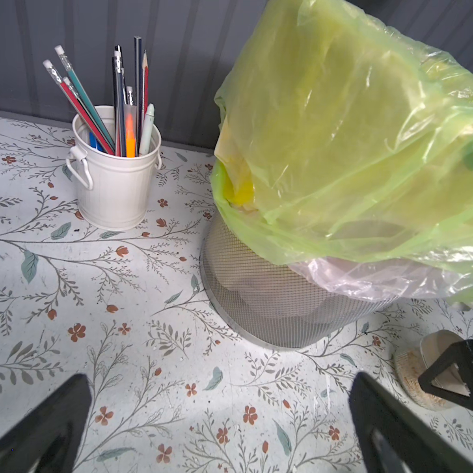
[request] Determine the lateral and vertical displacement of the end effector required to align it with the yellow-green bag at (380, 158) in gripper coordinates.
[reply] right 7.5 cm, up 6.2 cm
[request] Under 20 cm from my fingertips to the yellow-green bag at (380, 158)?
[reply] yes
